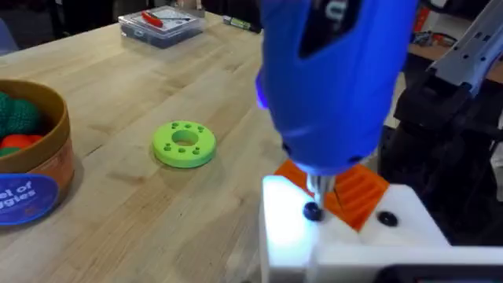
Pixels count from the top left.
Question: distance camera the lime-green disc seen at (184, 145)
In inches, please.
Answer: 16.6 inches.

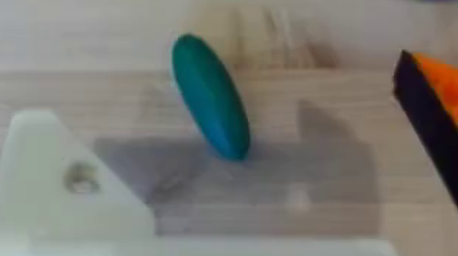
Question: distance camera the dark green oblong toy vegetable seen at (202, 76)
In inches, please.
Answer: 13.4 inches.

